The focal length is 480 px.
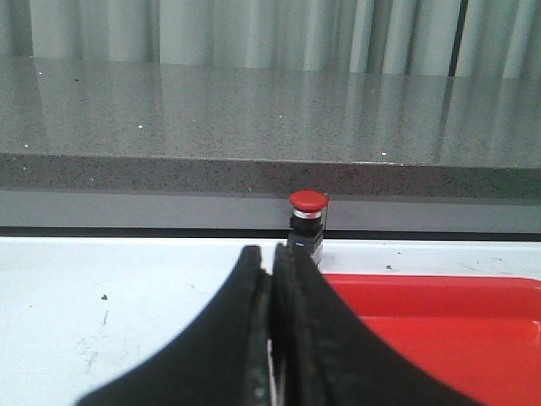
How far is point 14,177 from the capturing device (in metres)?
0.51

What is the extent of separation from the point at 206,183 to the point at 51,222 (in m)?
0.18

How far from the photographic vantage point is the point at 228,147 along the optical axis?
0.55 meters

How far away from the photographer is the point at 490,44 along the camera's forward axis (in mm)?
1016

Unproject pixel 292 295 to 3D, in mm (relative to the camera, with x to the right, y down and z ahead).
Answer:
(4, 18, 95)

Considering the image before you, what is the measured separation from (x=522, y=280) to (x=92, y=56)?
3.001 ft

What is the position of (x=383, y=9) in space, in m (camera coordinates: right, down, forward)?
(0.238, -0.407, 0.997)

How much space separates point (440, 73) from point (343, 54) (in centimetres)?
22.2

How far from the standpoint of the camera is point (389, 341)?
0.40 m

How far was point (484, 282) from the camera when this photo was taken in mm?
433

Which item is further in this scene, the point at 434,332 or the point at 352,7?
the point at 352,7

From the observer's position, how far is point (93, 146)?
528 mm

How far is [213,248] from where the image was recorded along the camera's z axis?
53.0 centimetres

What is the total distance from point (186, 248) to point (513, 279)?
0.32 m

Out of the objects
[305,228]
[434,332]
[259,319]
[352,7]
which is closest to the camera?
[259,319]

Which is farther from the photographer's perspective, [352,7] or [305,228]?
[352,7]

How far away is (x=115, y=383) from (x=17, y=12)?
44.28 inches

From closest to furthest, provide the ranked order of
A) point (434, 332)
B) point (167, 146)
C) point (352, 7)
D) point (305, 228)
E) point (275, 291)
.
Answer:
1. point (275, 291)
2. point (434, 332)
3. point (305, 228)
4. point (167, 146)
5. point (352, 7)

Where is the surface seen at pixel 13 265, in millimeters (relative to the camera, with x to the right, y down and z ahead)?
(-251, 60, 485)

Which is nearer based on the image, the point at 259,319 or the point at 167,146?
the point at 259,319

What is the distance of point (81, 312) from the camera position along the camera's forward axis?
422 millimetres

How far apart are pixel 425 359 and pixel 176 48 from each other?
805mm

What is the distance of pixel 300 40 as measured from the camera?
969mm
